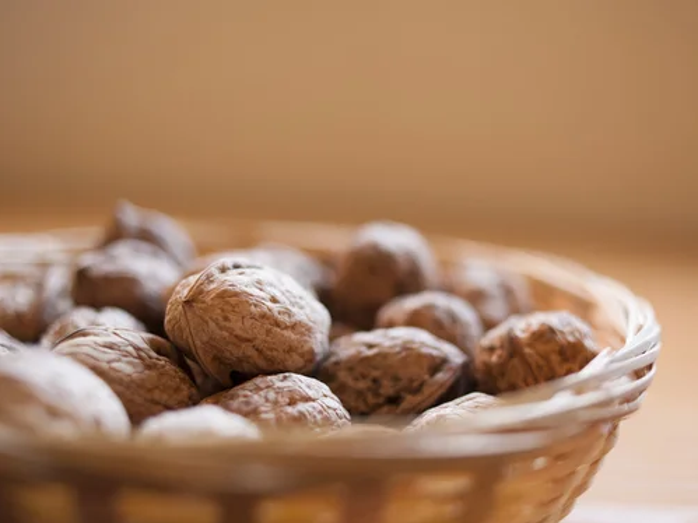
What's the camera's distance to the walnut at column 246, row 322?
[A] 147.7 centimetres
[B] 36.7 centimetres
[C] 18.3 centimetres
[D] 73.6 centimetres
[B] 36.7 centimetres
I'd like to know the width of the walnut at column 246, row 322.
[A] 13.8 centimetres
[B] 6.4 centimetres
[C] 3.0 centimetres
[C] 3.0 centimetres
